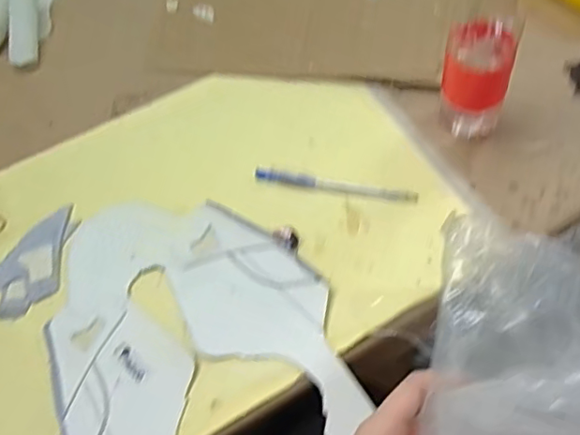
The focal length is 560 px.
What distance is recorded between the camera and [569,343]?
28.7 centimetres

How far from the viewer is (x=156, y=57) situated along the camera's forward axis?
0.619 m

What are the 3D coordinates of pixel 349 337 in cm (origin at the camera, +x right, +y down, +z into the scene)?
(4.5, 8.8, 41.4)

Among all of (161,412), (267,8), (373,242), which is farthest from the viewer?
(267,8)

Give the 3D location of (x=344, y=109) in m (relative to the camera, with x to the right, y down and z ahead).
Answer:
(0.052, -0.100, 0.519)

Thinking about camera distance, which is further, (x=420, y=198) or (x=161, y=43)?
(x=161, y=43)

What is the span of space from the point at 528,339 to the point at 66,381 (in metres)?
0.319

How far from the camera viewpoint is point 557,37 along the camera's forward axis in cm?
51.6

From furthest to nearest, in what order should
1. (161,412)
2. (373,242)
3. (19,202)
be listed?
(19,202) → (373,242) → (161,412)

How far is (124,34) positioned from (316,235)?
0.336 m

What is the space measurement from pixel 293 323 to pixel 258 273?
2.00 inches

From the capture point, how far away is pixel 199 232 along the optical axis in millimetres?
469

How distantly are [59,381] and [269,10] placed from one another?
1.271 ft

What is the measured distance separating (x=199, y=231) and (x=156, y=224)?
0.039m

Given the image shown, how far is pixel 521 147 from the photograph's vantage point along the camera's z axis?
0.472 m

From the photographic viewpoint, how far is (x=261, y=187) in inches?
19.41

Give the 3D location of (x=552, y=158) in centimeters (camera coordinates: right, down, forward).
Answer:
(22.7, -5.0, 46.0)

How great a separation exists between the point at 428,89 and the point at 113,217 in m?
0.303

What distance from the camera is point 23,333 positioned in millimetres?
461

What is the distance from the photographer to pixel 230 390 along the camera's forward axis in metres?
0.411

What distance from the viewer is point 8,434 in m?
0.422

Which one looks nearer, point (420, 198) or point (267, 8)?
point (420, 198)
